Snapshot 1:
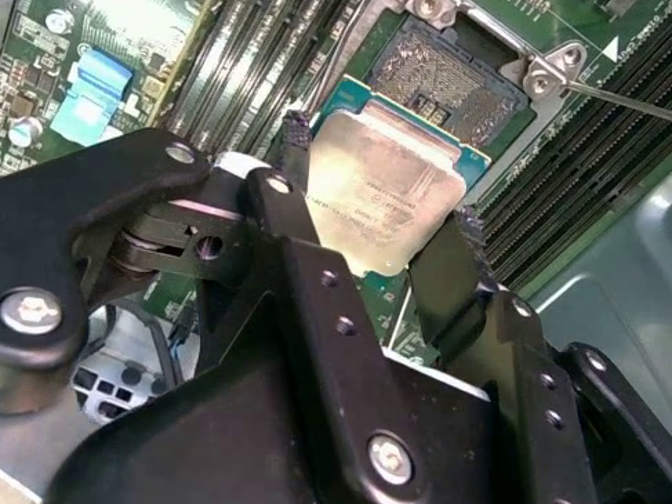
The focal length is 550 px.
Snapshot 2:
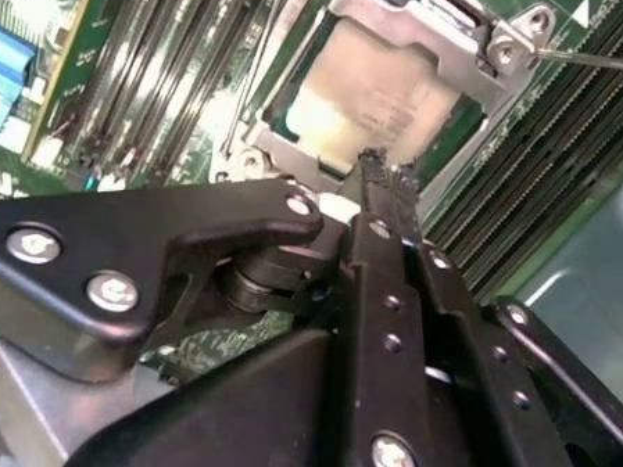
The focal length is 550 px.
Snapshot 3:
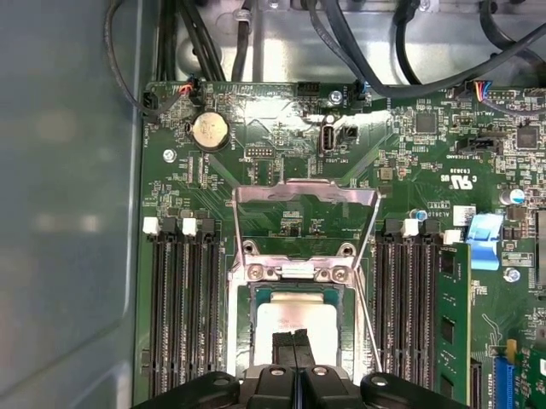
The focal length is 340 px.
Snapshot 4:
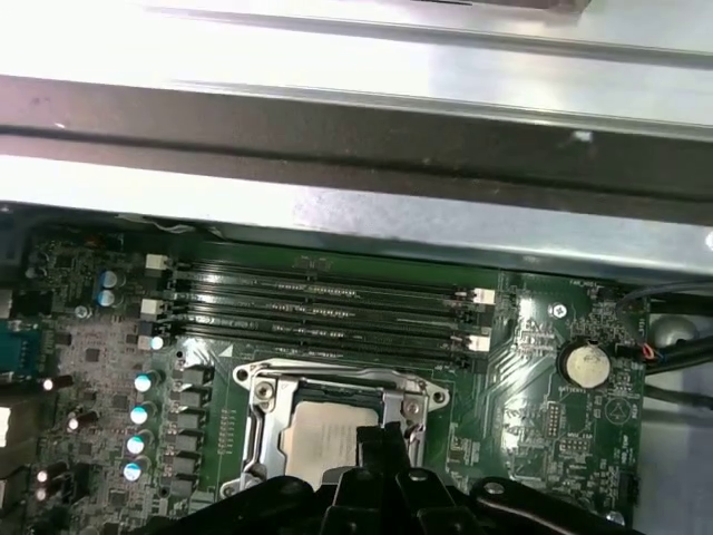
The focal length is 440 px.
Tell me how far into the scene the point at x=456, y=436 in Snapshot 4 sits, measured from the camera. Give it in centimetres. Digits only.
20.8

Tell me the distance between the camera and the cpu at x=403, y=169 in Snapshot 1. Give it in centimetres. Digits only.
14.1

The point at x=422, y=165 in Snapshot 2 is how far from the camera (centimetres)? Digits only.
18.0

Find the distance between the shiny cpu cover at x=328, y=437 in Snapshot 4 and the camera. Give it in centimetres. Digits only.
20.1

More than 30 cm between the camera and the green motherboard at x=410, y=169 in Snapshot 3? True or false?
false

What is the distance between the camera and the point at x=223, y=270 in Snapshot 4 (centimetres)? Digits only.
21.2

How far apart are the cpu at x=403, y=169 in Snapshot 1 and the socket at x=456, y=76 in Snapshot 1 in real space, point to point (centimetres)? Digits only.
6.0

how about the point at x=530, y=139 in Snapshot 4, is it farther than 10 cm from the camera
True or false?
false

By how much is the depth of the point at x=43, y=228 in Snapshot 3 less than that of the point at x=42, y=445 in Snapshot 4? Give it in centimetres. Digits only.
9.4

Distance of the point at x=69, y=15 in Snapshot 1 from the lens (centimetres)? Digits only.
17.5

